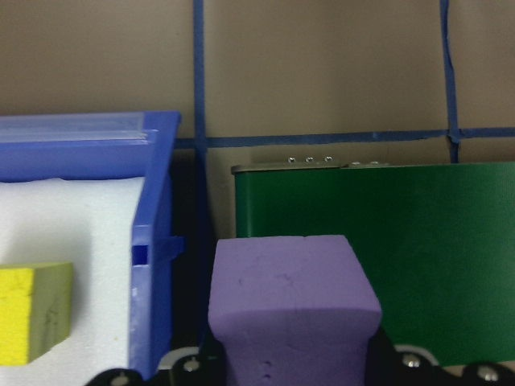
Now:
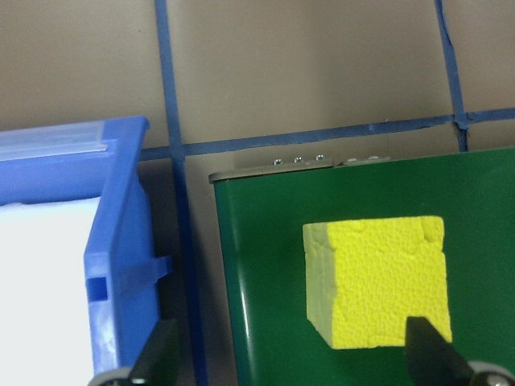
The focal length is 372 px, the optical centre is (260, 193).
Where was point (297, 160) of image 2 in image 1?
[308, 159]
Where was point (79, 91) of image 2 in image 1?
[118, 83]
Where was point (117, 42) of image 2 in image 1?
[155, 42]
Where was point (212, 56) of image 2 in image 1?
[239, 61]
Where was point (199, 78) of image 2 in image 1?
[225, 80]
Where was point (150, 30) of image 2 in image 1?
[186, 33]
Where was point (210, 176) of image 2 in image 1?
[233, 168]
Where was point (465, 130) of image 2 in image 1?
[457, 144]
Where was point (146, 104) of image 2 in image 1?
[177, 100]
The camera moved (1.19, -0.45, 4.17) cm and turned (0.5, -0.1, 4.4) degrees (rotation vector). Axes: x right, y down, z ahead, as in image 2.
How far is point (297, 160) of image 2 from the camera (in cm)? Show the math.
Match in image 1: (308, 159)
Lens distortion: small
Without the rotation = (308, 159) rotated by (-0.5, 0.1, -4.4) degrees = (306, 159)
Shift in x = 306 - 297 = 9 px, too small to triangulate
Depth ≈ 31.7 cm
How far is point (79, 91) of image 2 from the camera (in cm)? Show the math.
Match in image 1: (118, 83)
Lens distortion: small
Without the rotation = (118, 83) rotated by (-0.5, 0.1, -4.4) degrees = (111, 98)
Shift in x = 111 - 79 = 32 px
Pixels from centre = 111 - 260 = -149 px
Depth = (focal length · move right - pixels from centre · move ahead) / shift = (372 · 1.19 - (-149) · 4.17) / 32 = (442.68 - (-621.33)) / 32 = 1064.01 / 32 = 33.3 cm
